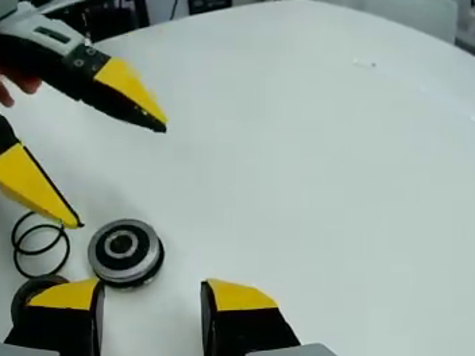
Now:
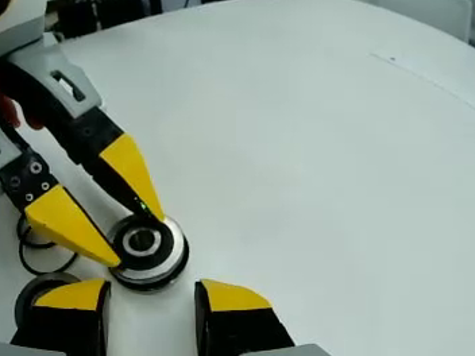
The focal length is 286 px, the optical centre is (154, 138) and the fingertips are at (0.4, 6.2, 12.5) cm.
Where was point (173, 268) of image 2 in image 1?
[148, 268]
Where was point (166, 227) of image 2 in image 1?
[143, 232]
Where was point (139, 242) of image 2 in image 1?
[118, 245]
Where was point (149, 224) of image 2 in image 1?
[128, 229]
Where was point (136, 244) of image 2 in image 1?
[116, 247]
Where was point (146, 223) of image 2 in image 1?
[126, 228]
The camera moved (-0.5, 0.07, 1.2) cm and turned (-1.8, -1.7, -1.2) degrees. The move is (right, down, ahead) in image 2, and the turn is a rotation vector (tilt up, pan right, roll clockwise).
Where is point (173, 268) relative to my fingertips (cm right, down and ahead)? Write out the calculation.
In image 1: (148, 268)
Lens distortion: too large to triangulate
Estimated depth ≈ 12.5 cm
Right of the camera ≈ 0.9 cm
Down from the camera ≈ 6.1 cm
From the fingertips = (right, down, depth) - fingertips = (0.9, 6.1, 12.5) - (0.4, 6.2, 12.5) = (0.5, -0.1, 0.0) cm
Would closing now pinch that exact spot? yes
